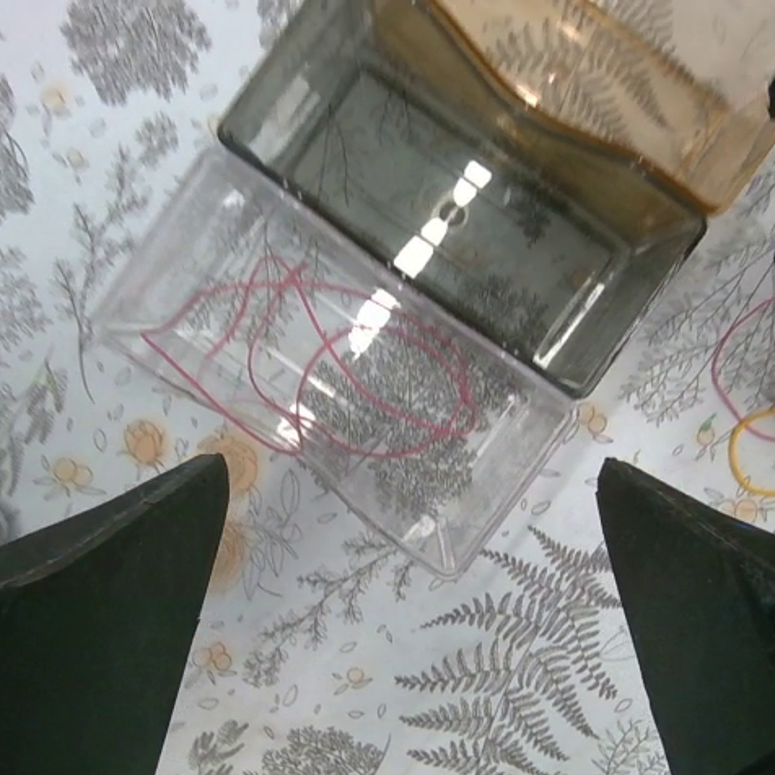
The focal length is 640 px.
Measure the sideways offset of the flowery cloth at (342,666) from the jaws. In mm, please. 34 to the left
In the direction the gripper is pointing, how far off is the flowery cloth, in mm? 12
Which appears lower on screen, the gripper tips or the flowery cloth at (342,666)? the flowery cloth at (342,666)
